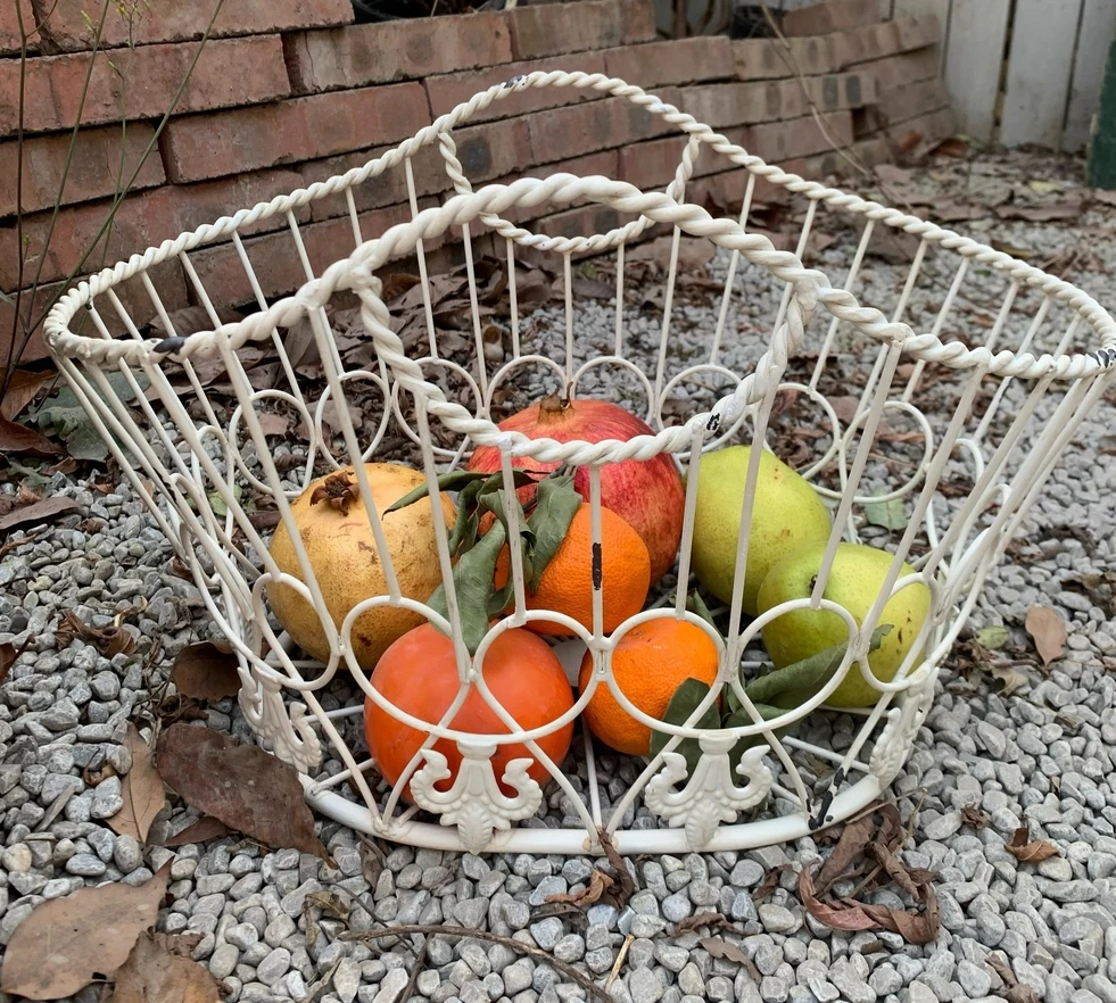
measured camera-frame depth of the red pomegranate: 64 cm.
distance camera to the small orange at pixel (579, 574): 58 cm.
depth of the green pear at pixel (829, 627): 62 cm.
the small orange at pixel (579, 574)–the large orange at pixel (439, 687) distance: 7 cm.
